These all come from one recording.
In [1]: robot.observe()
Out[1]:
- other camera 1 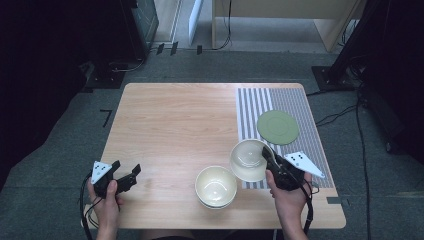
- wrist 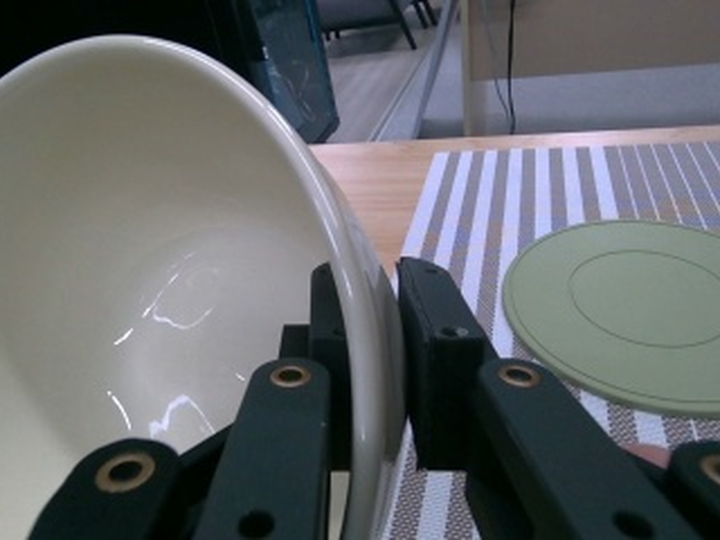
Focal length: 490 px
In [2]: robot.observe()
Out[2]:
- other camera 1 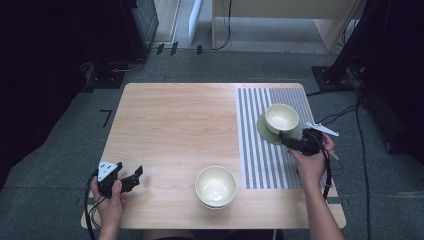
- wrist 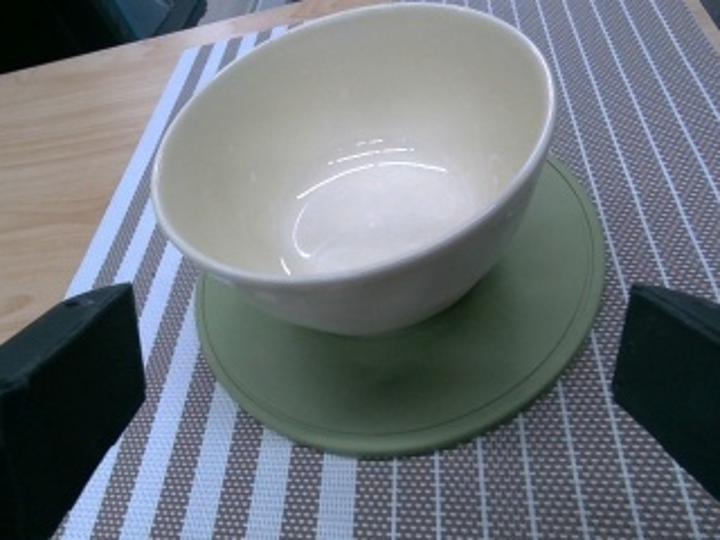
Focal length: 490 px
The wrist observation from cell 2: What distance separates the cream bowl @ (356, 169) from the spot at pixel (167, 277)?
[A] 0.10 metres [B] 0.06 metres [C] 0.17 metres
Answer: A
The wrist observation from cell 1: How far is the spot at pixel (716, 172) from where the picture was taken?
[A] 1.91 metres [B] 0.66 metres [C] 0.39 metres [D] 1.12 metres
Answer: C
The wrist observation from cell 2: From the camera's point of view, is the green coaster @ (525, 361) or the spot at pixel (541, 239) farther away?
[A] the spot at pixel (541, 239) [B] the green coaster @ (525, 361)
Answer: A
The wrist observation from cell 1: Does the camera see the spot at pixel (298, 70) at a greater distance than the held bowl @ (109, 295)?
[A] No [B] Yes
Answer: B
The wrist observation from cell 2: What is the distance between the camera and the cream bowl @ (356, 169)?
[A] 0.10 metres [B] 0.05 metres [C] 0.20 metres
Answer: C
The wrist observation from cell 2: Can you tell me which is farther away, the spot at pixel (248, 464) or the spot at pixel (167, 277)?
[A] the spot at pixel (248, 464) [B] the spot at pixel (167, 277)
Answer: B
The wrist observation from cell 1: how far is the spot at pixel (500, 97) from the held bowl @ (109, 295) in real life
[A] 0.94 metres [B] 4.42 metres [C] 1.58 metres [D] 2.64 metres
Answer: C
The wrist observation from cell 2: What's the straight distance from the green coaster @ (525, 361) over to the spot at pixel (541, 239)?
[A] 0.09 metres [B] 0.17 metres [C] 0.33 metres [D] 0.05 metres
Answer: D
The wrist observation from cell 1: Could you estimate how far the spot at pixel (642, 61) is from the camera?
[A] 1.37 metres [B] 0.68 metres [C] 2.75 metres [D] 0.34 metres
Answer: A
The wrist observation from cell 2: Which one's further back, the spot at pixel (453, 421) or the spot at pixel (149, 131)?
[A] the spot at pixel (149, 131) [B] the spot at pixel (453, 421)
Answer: A
